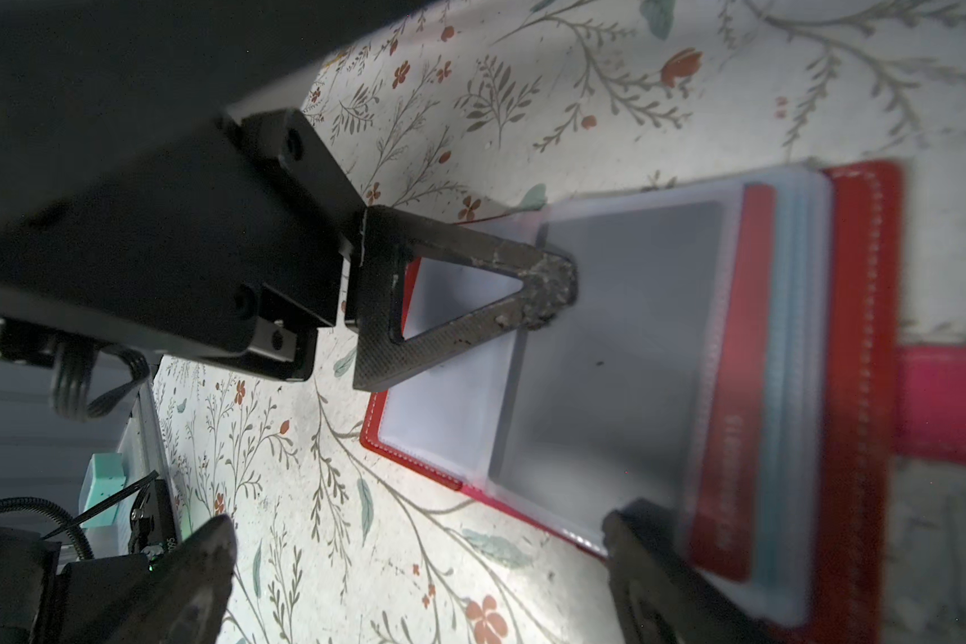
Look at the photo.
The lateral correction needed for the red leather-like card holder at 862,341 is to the right.
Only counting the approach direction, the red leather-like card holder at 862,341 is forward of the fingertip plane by 0.01 m.
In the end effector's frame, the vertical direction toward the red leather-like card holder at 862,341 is up.
